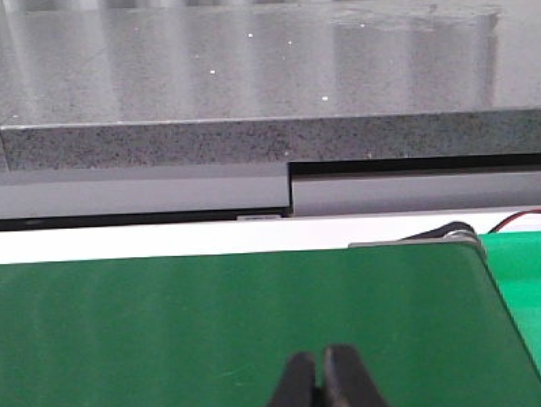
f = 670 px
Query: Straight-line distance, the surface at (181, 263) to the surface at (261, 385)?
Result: roughly 4.6 inches
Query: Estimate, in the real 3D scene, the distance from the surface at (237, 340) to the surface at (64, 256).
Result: roughly 10.7 inches
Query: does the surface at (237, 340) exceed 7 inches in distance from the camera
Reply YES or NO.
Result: YES
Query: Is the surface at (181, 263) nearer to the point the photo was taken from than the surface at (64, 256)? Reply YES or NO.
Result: YES
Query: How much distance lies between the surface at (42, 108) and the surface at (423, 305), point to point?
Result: roughly 15.5 inches
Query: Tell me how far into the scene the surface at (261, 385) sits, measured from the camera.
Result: roughly 11.2 inches
